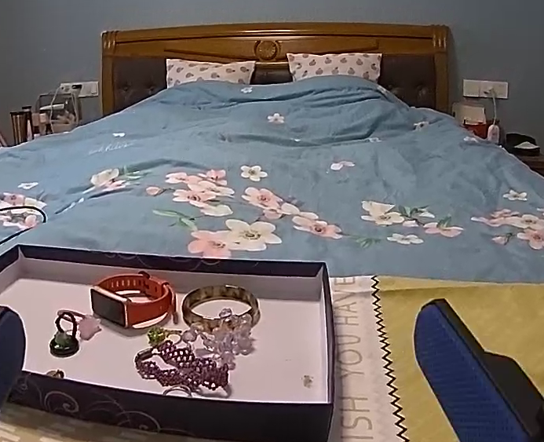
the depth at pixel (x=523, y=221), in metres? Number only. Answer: 0.833
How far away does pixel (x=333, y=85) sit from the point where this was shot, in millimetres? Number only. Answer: 2000
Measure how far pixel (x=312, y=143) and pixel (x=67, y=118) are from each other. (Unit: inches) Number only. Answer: 63.6
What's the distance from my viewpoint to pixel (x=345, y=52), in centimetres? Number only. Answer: 210.0
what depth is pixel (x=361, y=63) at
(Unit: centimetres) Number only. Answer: 207.5
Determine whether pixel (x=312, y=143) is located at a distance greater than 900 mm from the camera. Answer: Yes
